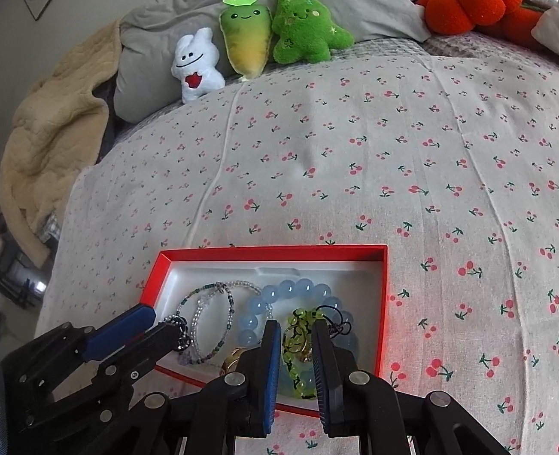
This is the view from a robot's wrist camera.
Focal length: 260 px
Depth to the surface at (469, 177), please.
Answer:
198 millimetres
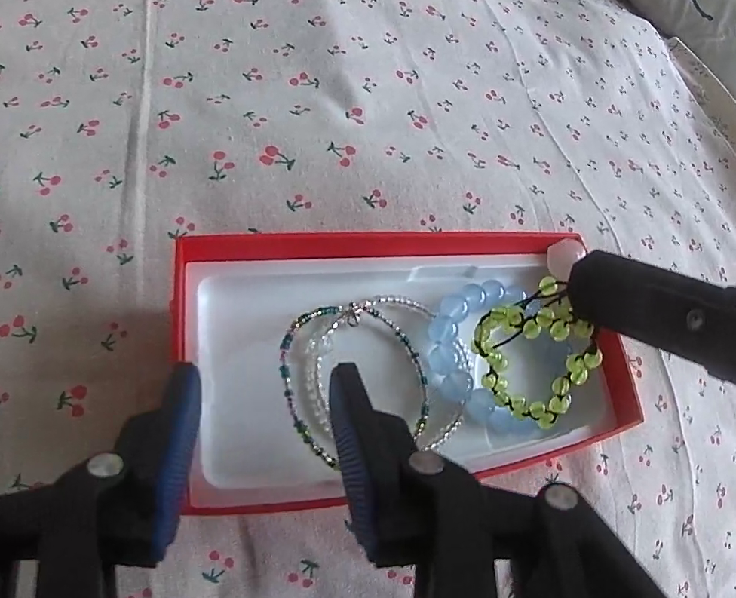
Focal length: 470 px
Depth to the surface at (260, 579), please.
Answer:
149 millimetres
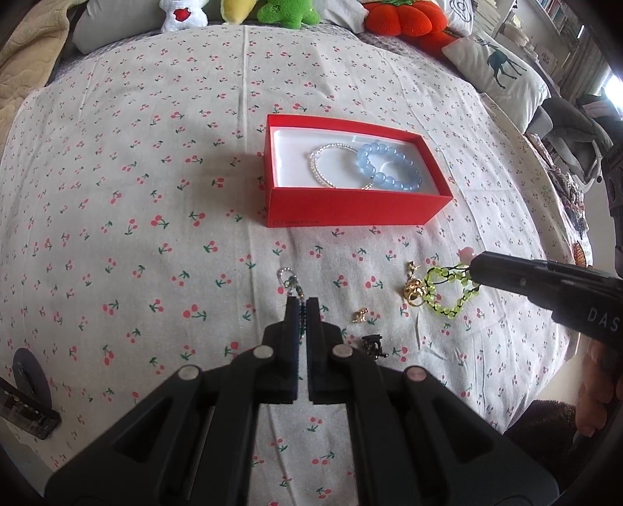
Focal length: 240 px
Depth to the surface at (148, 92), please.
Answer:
247 millimetres
